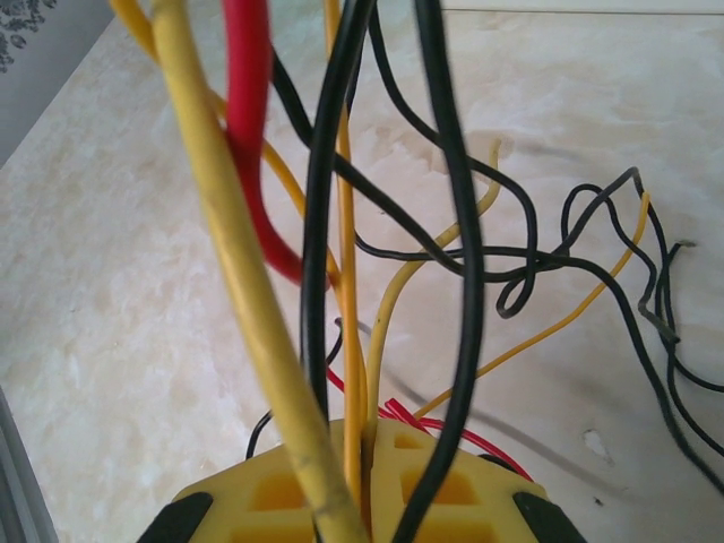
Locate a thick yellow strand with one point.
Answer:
(226,260)

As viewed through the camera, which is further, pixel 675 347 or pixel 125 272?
pixel 125 272

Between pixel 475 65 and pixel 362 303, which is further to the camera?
pixel 475 65

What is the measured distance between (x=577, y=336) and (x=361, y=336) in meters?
0.09

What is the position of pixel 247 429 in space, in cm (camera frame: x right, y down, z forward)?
(-5.3, 7.0, 20.3)

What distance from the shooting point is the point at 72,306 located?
314 mm

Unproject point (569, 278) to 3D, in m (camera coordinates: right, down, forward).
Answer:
(0.076, 0.001, 0.162)

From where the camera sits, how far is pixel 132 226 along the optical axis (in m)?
0.32

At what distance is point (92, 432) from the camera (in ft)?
0.83

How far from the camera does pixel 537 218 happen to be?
17.6 cm

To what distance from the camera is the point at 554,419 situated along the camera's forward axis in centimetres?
14.7

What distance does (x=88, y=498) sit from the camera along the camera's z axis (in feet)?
0.77

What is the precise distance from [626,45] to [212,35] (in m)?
0.32

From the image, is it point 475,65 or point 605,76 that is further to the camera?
point 475,65

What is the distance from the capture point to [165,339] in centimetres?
25.3

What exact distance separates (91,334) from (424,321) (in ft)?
0.76

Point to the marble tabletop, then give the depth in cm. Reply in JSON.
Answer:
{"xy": [112, 339], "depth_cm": 27.7}

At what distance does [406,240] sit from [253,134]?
0.15 metres

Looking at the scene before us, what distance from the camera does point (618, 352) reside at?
0.14m
